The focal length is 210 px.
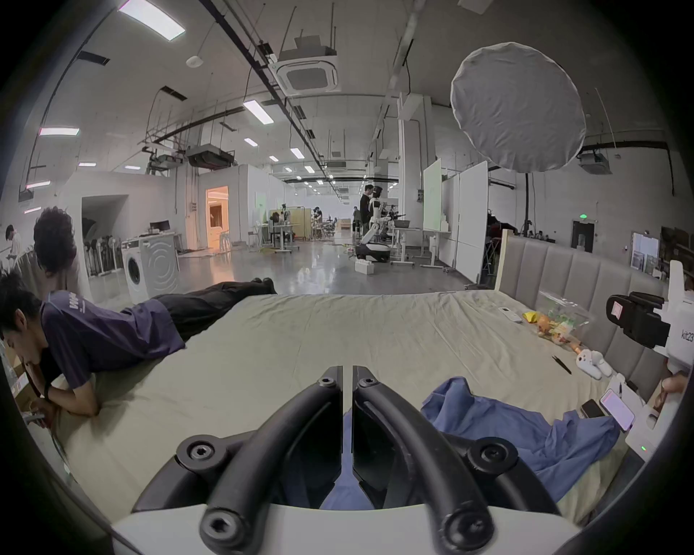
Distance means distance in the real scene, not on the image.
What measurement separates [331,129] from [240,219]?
4536mm

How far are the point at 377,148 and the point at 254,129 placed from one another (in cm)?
447.2

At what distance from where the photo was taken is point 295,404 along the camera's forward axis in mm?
69

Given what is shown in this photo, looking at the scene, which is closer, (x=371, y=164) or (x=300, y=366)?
(x=300, y=366)

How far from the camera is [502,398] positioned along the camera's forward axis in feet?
1.152

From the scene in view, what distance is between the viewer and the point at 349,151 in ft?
22.335

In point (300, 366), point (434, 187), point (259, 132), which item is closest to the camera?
point (300, 366)

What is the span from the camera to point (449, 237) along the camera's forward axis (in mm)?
3660

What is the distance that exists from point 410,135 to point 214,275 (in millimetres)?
6293

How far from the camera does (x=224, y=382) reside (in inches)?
16.73

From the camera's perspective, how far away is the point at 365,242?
4.203 metres

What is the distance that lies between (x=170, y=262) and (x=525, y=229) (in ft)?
11.940

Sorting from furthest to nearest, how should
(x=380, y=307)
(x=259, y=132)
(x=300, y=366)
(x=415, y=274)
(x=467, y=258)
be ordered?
(x=259, y=132), (x=415, y=274), (x=467, y=258), (x=380, y=307), (x=300, y=366)

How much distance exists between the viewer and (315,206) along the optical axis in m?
6.982

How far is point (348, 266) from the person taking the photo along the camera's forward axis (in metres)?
3.905

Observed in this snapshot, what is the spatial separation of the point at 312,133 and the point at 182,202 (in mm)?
5205

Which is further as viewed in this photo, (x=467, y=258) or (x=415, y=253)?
(x=415, y=253)

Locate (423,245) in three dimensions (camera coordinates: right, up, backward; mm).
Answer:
(2033, 888, -5187)

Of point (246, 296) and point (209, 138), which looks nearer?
point (246, 296)

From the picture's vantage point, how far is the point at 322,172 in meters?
6.802

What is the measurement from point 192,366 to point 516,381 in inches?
36.17

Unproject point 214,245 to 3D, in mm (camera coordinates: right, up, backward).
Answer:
(-4650, 1175, -6233)

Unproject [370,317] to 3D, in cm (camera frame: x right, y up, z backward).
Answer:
(9.4, -15.6, -81.4)
